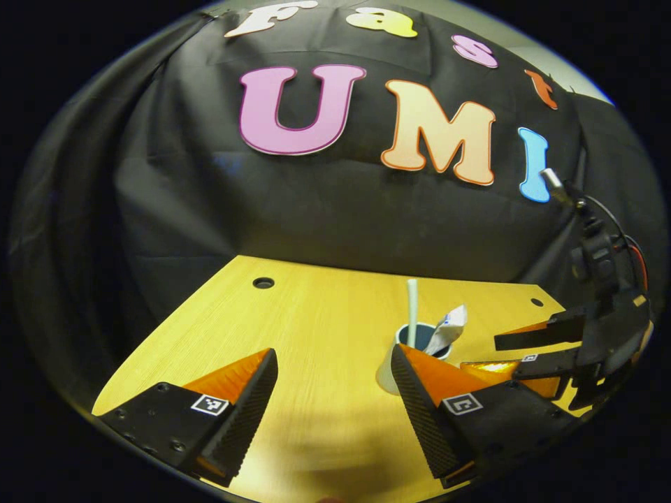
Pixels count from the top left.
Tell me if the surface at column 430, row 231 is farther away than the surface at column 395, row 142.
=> Yes.
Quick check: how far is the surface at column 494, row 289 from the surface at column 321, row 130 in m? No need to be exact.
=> ~0.77 m.
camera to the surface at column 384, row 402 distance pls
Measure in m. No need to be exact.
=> ~0.25 m.
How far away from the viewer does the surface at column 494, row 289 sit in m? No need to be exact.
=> ~0.62 m.
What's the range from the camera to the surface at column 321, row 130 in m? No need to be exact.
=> ~0.46 m.
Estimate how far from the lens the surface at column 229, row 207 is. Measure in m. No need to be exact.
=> ~0.55 m.
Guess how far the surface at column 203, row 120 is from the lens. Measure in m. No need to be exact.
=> ~0.42 m.
